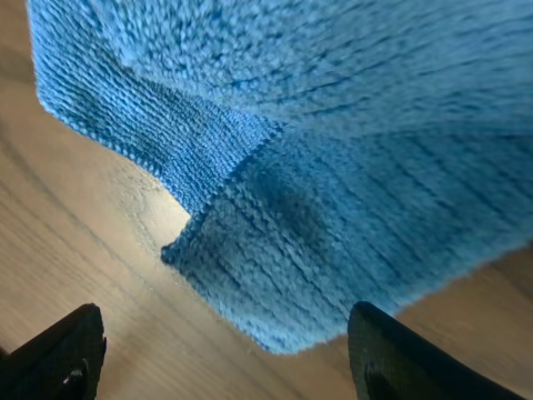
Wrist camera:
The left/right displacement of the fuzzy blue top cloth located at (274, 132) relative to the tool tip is 1.6 cm right.
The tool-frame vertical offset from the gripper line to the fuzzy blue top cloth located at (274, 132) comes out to 4.4 cm up.
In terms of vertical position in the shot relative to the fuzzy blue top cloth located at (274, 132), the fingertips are further down.
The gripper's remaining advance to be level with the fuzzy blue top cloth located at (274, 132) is 3.6 cm.
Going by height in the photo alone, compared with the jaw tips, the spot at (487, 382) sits lower.
